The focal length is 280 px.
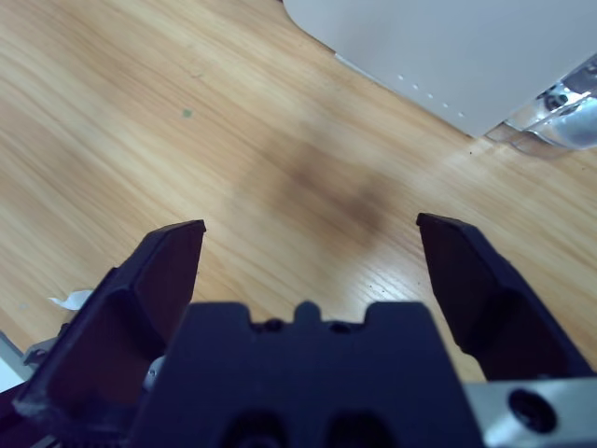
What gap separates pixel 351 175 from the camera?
0.217 m

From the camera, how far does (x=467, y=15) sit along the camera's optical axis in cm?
12.1

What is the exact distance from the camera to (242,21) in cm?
22.7

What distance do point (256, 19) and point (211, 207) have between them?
0.159 meters

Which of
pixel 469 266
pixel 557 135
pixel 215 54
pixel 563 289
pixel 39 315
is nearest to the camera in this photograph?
pixel 469 266

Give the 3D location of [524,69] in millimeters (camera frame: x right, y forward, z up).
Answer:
(103, 127, 79)

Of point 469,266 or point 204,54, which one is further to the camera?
point 204,54

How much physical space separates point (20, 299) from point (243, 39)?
0.313m

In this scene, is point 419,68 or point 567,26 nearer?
point 567,26

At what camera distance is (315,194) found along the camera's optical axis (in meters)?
0.220

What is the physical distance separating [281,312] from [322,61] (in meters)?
0.203

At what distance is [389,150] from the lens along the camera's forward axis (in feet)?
0.698

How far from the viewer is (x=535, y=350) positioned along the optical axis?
0.067 metres

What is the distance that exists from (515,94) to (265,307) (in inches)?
8.33

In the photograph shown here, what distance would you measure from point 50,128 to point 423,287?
1.163ft

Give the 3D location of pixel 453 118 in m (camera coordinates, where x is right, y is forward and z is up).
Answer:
(0.104, 0.194, 0.084)

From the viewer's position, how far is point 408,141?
21.1 centimetres

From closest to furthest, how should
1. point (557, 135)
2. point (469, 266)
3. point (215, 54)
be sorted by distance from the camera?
point (469, 266) < point (557, 135) < point (215, 54)

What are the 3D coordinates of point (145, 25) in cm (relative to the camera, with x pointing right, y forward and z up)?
(-14.0, 23.7, 18.5)

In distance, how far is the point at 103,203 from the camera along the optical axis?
0.243m

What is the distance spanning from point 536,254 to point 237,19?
0.298m

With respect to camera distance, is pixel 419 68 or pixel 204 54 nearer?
pixel 419 68

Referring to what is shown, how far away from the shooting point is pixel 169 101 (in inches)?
9.24
